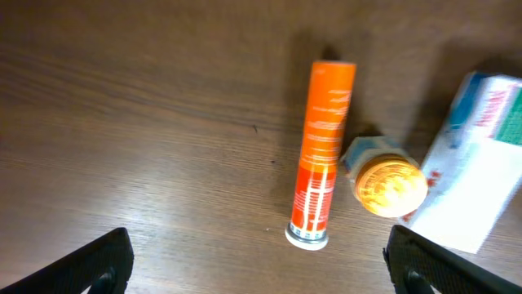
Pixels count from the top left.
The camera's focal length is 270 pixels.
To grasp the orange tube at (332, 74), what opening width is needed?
24 mm.
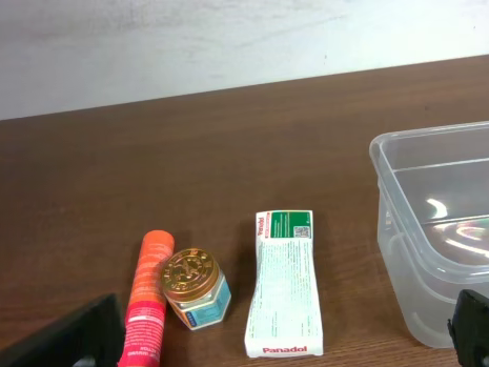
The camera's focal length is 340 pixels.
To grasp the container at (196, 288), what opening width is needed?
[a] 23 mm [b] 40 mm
b
